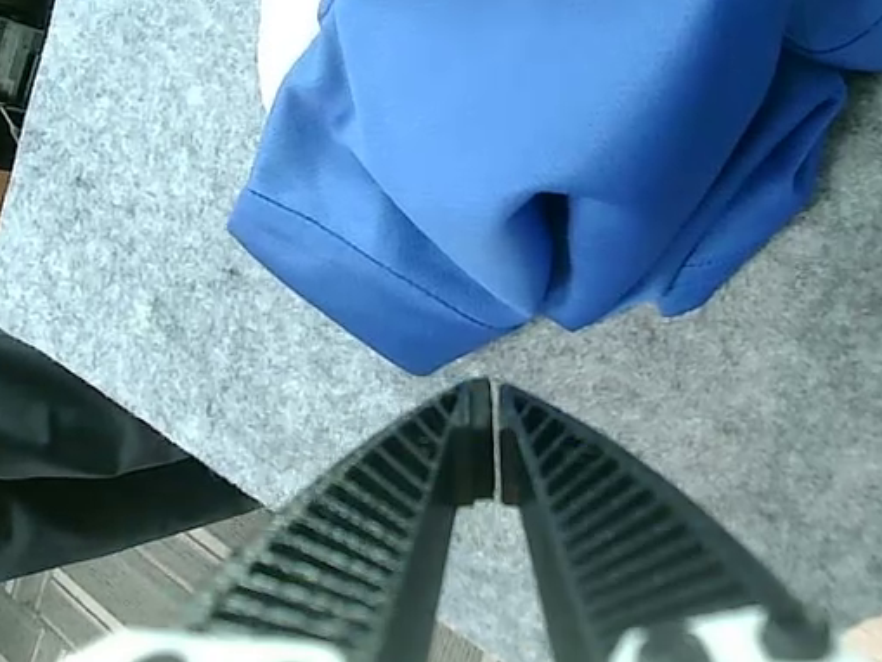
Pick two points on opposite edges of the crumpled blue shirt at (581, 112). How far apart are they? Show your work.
Physical span ≈ 14.9 cm
Endpoints: (272, 112), (839, 112)
Span in the image = 839 − 272 = 567 px
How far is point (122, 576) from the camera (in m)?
1.331
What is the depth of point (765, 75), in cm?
14.3
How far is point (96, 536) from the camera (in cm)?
86.0
